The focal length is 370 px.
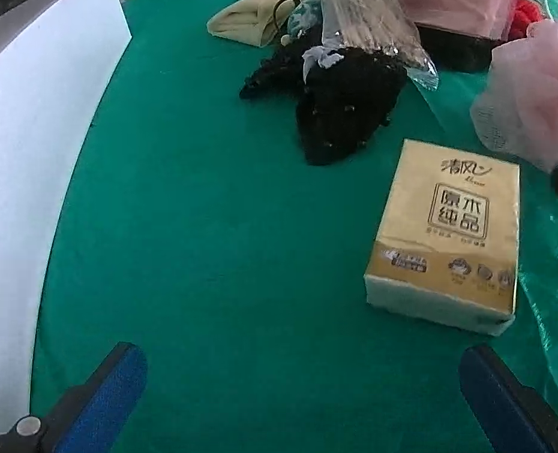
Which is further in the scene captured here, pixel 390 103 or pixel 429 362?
pixel 390 103

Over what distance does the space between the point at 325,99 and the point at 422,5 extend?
0.437 feet

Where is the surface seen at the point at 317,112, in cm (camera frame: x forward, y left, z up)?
(19.0, -2.0, 6.1)

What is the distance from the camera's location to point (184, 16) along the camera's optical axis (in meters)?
0.39

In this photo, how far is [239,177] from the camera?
197 mm

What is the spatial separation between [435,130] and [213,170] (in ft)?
0.43

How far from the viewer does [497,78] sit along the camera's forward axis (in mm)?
156

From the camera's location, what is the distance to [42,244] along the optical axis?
18.1cm

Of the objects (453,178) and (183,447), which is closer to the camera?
(183,447)

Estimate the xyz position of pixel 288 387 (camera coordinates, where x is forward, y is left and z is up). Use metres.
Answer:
(0.126, -0.003, -0.059)

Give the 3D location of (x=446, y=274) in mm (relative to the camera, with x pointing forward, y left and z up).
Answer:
(118, -58, -17)

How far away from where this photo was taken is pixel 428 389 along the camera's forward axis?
0.12 metres

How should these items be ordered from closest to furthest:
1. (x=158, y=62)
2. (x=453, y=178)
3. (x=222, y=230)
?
1. (x=453, y=178)
2. (x=222, y=230)
3. (x=158, y=62)

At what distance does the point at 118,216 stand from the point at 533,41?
243mm

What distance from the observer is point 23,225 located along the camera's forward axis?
164 mm

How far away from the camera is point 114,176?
0.22m

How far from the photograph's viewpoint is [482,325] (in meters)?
0.12

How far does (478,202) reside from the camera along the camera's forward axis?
0.13 meters

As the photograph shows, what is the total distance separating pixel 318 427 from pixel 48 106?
0.781 feet

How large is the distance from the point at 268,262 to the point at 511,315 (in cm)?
10.1

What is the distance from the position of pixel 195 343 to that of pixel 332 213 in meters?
0.09

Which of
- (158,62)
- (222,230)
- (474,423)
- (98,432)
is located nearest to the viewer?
(98,432)
